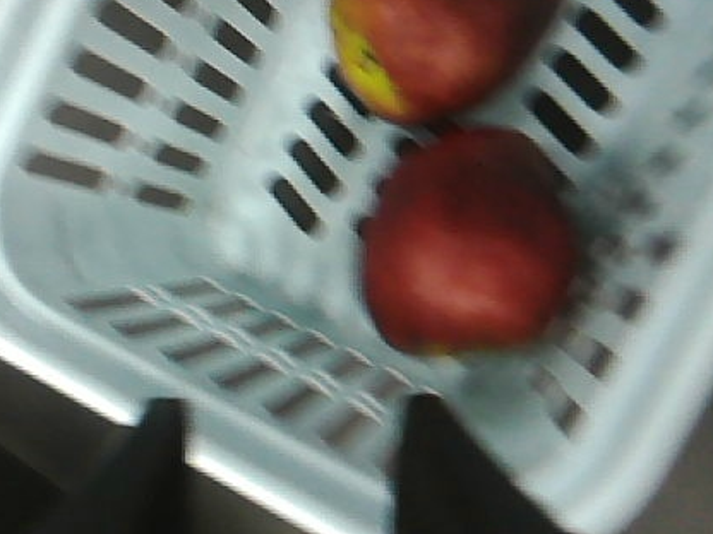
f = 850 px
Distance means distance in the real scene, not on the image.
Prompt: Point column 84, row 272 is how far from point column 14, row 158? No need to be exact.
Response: Somewhere around 5 cm.

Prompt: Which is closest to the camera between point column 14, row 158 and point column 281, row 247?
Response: Point column 14, row 158, I think.

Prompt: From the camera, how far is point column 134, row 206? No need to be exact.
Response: It's 31 cm away.

